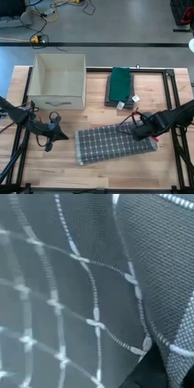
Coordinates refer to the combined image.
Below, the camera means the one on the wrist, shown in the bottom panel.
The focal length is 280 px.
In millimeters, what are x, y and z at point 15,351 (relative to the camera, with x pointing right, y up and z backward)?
(-58, -45, -212)

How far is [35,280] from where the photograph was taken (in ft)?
0.628

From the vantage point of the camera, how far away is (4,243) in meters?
0.190

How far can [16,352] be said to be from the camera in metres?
0.213

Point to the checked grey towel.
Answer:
[88, 283]

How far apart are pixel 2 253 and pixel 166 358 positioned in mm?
145

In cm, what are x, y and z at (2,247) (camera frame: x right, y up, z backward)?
(-5.9, 2.7, -19.2)

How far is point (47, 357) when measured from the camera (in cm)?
20.6

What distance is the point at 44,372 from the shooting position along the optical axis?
0.686 feet

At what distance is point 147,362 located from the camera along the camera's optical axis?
0.266 feet

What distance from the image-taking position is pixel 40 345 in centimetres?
20.6

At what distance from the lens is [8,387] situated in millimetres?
218
